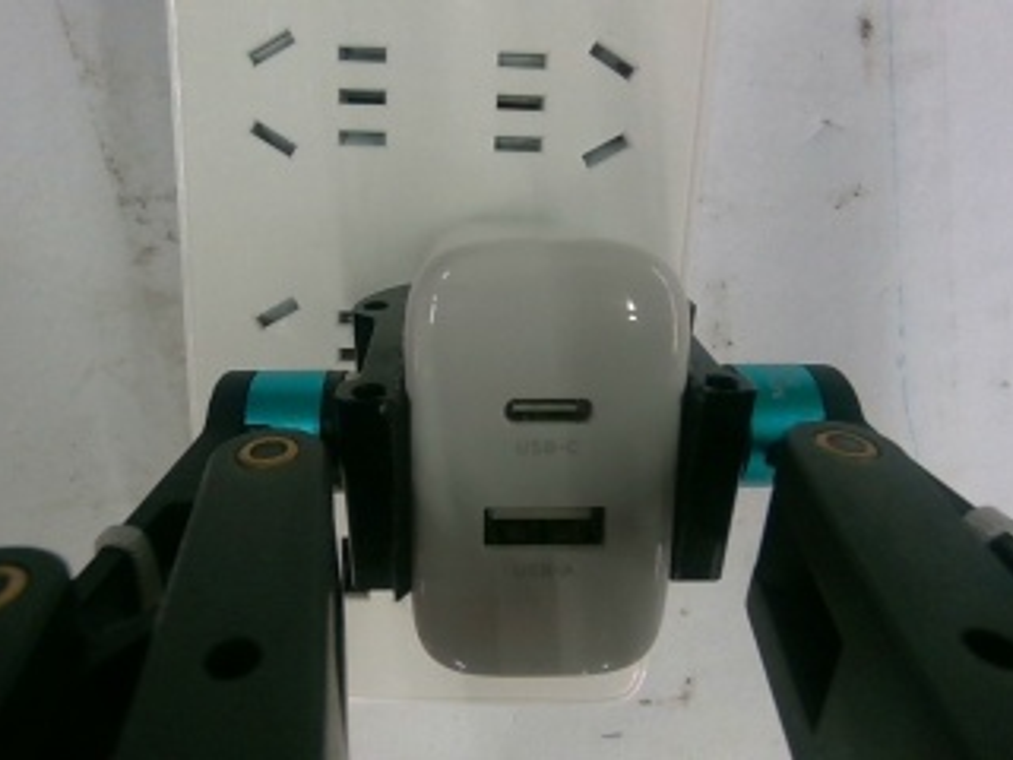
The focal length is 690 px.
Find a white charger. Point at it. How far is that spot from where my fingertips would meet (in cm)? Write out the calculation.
Where the fingertips would meet: pixel (515, 419), depth ~ 11.2 cm
White charger: pixel (549, 315), depth ~ 8.0 cm
Forward = object depth - fingertip depth = 8.0 - 11.2 = -3.2 cm
Right of the fingertips ~ 0.1 cm
Down from the fingertips ~ -1.4 cm
Distance = sqrt(forward**2 + right**2 + down**2) = sqrt((-3.2)**2 + 0.1**2 + (-1.4)**2) = 3.5 cm
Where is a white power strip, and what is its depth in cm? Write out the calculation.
Position in the image: (390, 118)
Opposite edges: (182, 213), (688, 213)
Span in pixels = 688 - 182 = 506 px
Real span ~ 8.4 cm
Distance = focal length * real span / span in pixels = 690 * 8.4 / 506 = 11.5 cm
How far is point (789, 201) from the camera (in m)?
0.142
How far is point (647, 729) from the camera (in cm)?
17.3
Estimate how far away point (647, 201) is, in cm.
11.3
